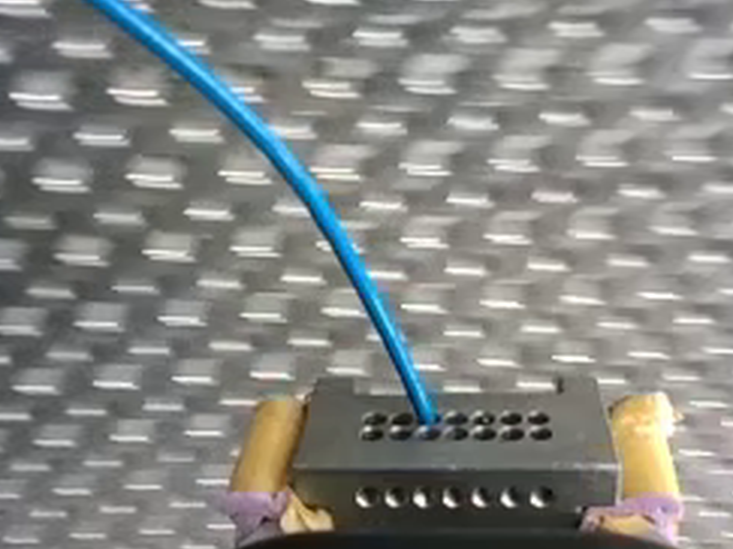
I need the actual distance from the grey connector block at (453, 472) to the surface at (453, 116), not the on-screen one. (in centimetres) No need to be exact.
10

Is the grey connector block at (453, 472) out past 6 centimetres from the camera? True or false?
True.

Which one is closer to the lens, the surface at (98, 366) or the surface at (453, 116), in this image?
surface at (453, 116)

